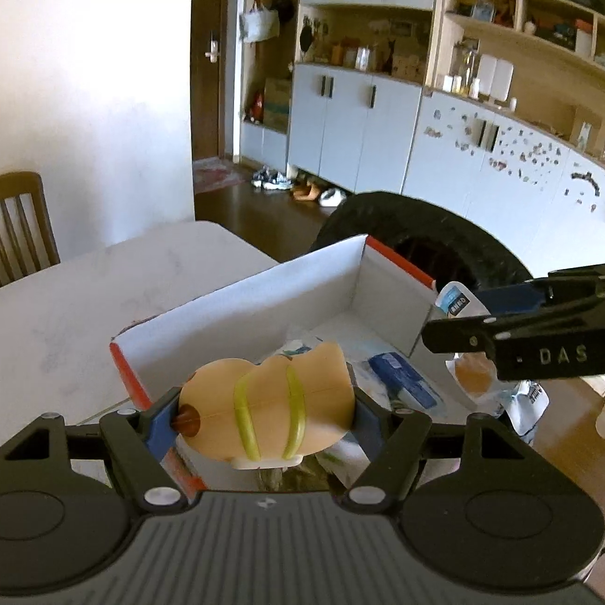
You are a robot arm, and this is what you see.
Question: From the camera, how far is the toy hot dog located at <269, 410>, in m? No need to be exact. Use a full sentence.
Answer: The toy hot dog located at <269, 410> is at a depth of 0.12 m.

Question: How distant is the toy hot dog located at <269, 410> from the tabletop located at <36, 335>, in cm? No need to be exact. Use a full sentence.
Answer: The 3D distance between the tabletop located at <36, 335> and the toy hot dog located at <269, 410> comes to 39 cm.

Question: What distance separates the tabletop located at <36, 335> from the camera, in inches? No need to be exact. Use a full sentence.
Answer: From the viewpoint of this photo, the tabletop located at <36, 335> is 15 in away.

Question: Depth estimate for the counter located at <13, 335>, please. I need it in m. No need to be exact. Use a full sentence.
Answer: The counter located at <13, 335> has a depth from the camera of 0.37 m.

